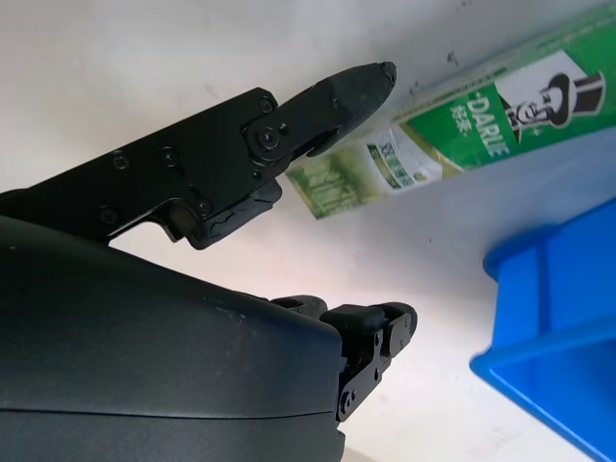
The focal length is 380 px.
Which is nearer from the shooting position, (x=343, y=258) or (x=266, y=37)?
(x=266, y=37)

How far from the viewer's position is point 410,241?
0.734ft

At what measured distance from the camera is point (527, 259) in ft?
0.607

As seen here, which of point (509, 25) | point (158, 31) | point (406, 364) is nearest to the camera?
point (509, 25)

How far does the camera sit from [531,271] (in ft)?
0.584

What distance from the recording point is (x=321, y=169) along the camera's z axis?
0.629ft

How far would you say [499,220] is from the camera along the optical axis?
19.6 cm

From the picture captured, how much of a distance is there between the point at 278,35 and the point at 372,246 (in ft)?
0.424

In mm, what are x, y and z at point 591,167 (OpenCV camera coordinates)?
(118, -27, 161)

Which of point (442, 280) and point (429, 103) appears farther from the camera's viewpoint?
point (442, 280)

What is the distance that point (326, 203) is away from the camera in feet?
0.686

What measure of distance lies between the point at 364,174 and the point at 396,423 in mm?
287

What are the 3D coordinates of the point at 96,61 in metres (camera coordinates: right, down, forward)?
(-0.133, -0.104, 0.228)

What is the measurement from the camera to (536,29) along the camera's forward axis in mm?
141

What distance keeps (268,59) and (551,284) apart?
0.167 m

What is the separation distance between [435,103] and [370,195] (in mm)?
59

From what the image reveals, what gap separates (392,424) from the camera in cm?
36.9

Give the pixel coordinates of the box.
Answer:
[472, 125]
